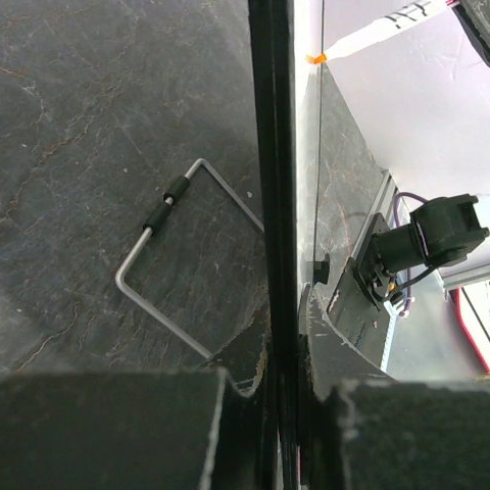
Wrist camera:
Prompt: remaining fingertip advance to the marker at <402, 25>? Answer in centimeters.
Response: 13.2 cm

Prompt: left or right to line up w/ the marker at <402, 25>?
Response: right

